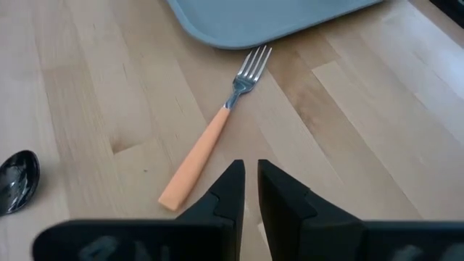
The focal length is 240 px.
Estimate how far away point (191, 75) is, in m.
0.269
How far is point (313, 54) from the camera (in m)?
0.295
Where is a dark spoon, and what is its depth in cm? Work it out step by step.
Position in the image: (19, 171)
Edge pixels: (19, 151), (19, 209)
Apparent span = 209 - 151 = 58 px
True span: about 4.7 cm
Depth = focal length * true span / apparent span = 240 * 4.7 / 58 = 19.4 cm
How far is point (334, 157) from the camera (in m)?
0.235
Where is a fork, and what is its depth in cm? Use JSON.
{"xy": [181, 185], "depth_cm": 20.3}
